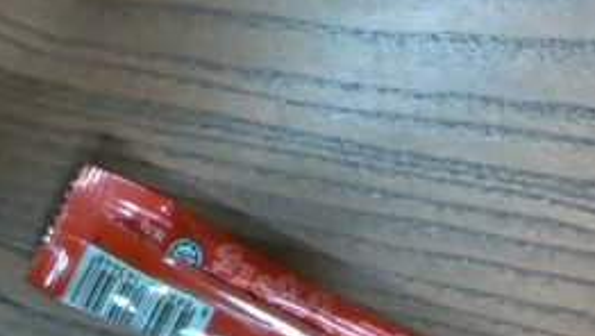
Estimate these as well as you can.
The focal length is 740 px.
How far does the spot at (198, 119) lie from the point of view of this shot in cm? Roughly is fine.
Depth: 17 cm.
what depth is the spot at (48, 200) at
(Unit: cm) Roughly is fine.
17 cm from the camera.
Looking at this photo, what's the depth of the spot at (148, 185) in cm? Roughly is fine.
Its depth is about 17 cm.
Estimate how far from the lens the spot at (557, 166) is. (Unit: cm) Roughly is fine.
I'd estimate 18 cm.
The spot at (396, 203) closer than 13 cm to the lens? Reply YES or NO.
NO
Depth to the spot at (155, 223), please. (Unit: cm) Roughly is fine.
I'd say 17 cm.
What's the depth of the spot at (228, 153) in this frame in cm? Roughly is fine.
I'd estimate 17 cm.
